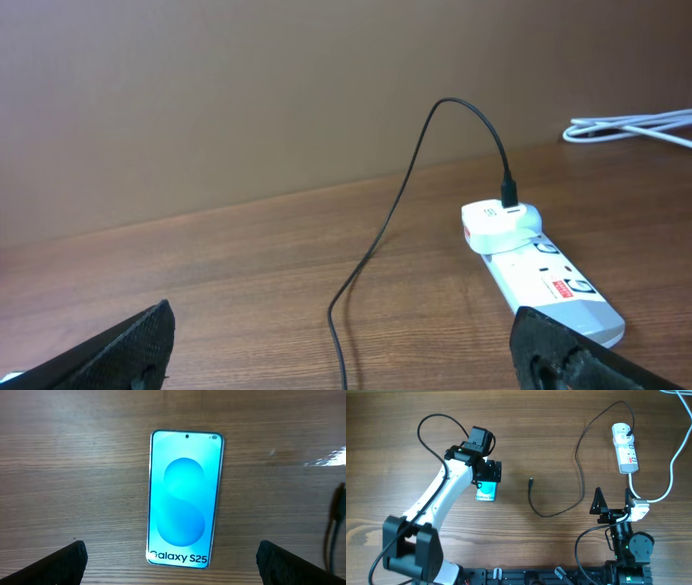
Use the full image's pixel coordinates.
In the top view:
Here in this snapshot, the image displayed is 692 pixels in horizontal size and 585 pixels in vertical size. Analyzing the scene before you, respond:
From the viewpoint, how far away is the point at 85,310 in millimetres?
464

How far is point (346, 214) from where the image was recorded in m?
0.529

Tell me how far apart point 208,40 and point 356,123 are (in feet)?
0.873

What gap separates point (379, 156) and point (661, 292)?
412 millimetres

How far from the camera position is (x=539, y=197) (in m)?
0.449

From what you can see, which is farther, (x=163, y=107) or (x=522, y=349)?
(x=163, y=107)

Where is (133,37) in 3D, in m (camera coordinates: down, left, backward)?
(-0.246, 0.328, -0.545)

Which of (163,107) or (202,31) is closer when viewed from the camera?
(202,31)

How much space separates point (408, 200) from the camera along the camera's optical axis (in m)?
0.522

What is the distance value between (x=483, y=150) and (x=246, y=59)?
0.419 meters

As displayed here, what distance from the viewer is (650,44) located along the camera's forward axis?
0.511m

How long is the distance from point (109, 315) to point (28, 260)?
372 millimetres

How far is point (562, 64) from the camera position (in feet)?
1.750

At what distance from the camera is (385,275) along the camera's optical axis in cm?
38.7

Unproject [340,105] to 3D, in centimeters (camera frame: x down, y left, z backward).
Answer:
(-14.6, 0.4, -57.9)

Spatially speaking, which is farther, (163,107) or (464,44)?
(163,107)

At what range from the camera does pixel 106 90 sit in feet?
1.919
